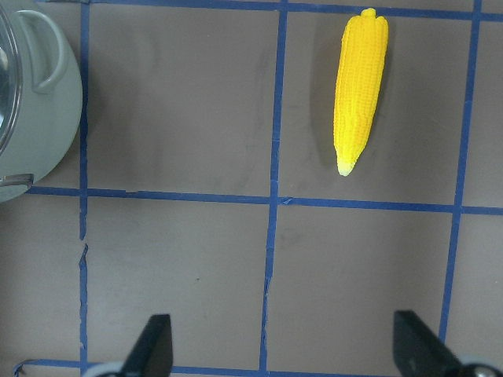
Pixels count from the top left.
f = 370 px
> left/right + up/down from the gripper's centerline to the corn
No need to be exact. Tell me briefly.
Just 104mm to the right and 146mm up.
